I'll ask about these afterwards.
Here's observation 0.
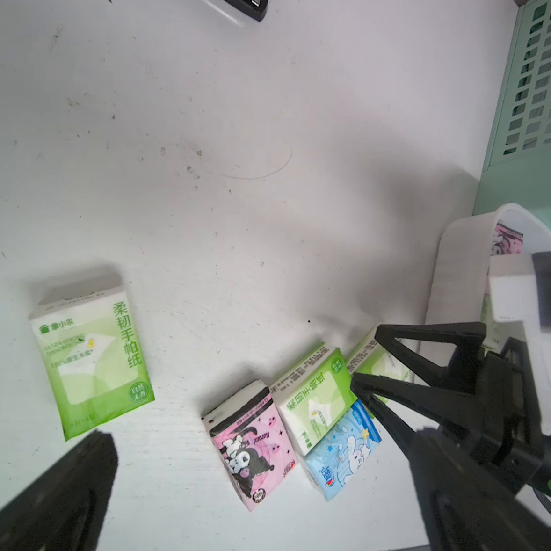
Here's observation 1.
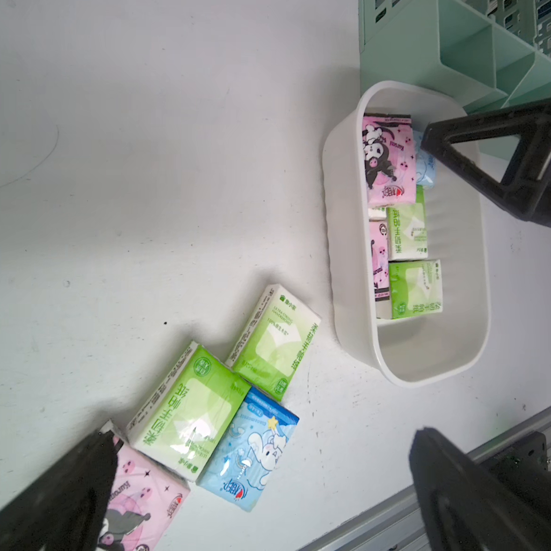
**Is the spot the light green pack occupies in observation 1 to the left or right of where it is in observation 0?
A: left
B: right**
B

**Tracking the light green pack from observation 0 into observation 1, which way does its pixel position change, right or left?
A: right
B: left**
A

